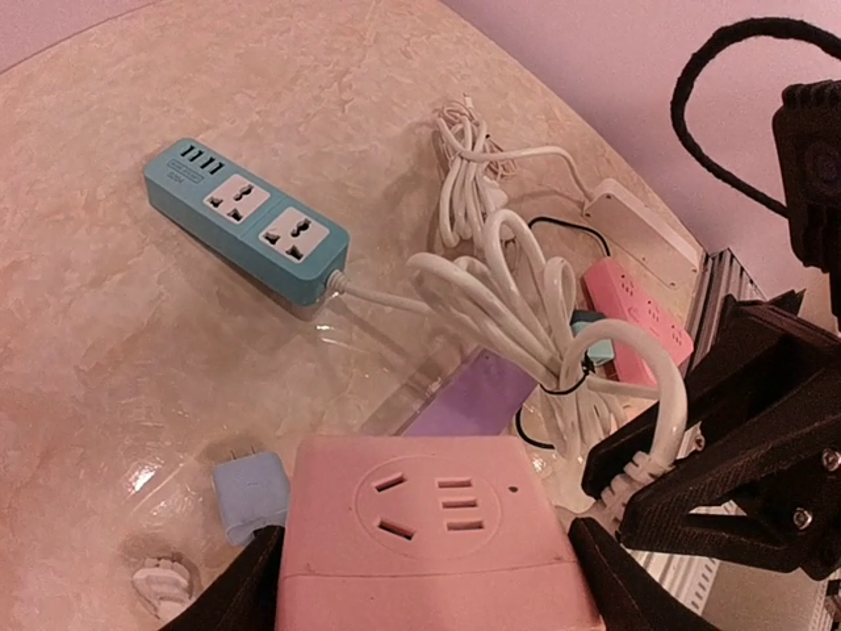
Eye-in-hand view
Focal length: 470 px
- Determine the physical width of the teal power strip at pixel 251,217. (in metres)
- 0.06 metres.
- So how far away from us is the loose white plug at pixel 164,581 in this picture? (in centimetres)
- 19 centimetres.
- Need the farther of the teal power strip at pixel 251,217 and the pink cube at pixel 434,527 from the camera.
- The teal power strip.
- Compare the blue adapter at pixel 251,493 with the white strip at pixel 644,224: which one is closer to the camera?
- The blue adapter.
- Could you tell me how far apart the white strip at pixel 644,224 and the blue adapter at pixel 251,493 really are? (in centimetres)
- 46 centimetres.
